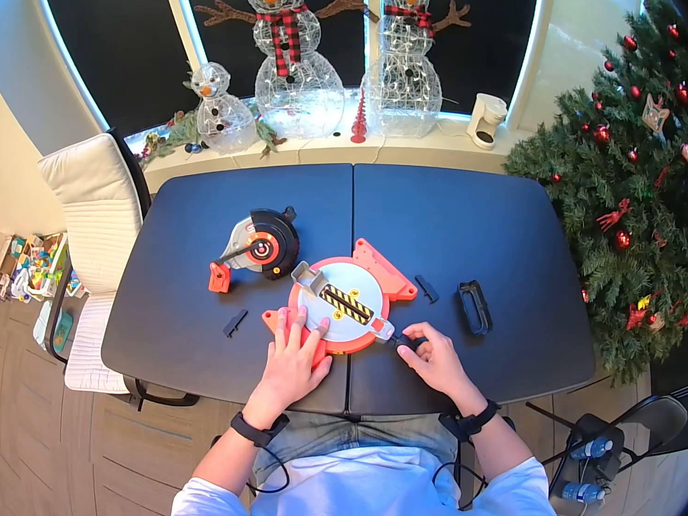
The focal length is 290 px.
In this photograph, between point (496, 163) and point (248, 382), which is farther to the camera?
point (496, 163)

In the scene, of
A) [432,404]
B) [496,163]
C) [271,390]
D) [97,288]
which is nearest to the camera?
[271,390]

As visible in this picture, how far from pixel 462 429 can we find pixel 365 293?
0.980ft

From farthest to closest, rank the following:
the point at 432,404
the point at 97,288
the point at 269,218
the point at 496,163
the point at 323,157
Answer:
the point at 323,157 → the point at 496,163 → the point at 97,288 → the point at 269,218 → the point at 432,404

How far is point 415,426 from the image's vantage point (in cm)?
47.9

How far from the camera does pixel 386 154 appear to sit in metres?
1.333

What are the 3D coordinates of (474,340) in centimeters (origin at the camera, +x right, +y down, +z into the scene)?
(26.8, 16.6, 52.3)

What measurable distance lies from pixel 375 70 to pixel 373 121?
25.1 centimetres

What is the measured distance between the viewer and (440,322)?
513mm

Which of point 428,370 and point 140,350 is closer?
point 428,370

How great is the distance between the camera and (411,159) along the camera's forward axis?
4.380 ft

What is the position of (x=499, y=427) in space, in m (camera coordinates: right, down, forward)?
(0.242, 0.253, 0.332)

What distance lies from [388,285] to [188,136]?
1.345 meters

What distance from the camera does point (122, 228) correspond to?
0.764m

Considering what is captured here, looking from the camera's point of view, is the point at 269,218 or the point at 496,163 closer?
the point at 269,218

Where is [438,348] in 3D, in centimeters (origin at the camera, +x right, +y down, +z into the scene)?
(14.9, 13.9, 41.6)

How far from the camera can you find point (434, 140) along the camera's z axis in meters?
1.303

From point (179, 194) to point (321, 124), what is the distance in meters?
0.800

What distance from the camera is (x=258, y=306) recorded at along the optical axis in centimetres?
54.2

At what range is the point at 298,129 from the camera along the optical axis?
1255 millimetres

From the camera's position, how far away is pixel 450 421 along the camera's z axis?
1.343 feet

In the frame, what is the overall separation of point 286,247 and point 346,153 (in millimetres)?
940

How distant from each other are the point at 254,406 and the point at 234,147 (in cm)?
121.1
